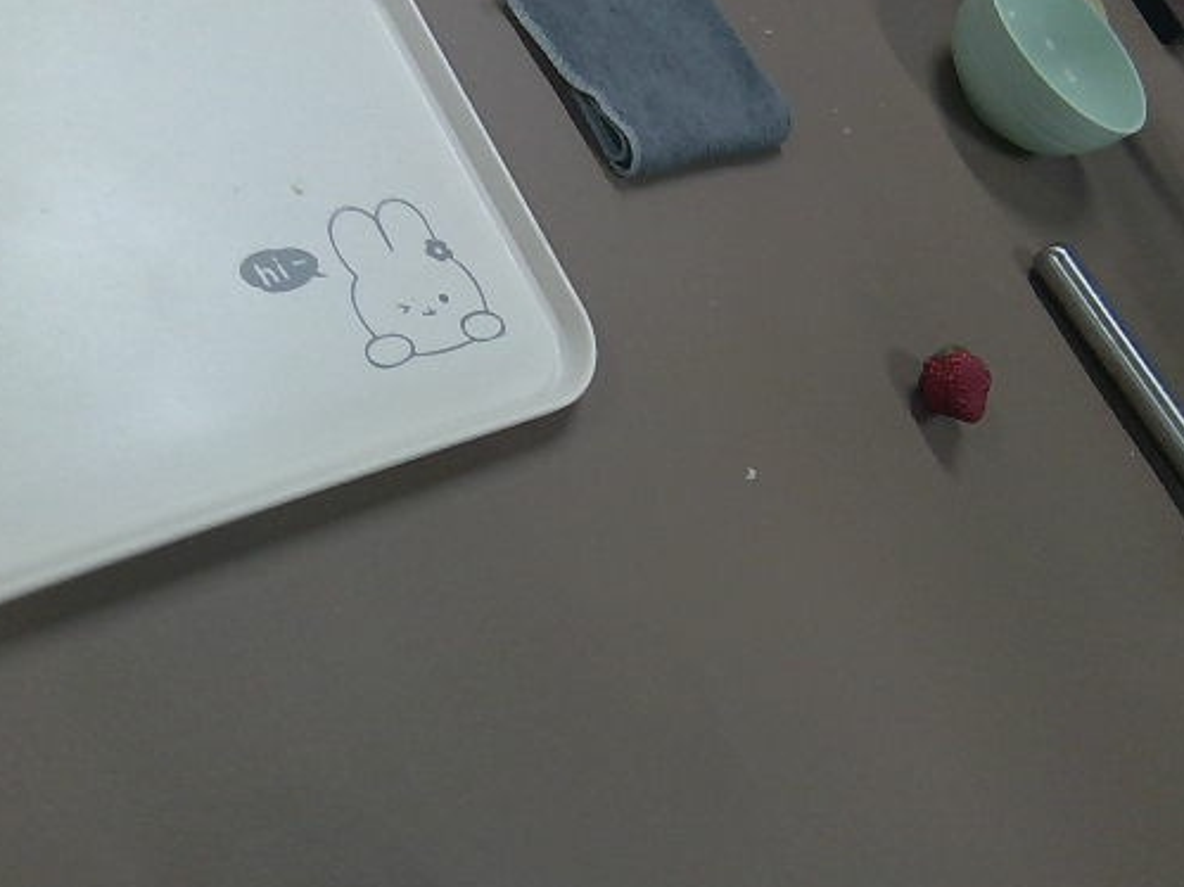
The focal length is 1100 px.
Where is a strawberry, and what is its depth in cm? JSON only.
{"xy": [957, 378], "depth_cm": 50.0}
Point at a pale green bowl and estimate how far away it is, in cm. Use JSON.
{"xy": [1035, 98], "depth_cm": 61.8}
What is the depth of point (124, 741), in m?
0.28
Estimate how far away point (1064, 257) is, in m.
0.61
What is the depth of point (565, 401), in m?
0.39
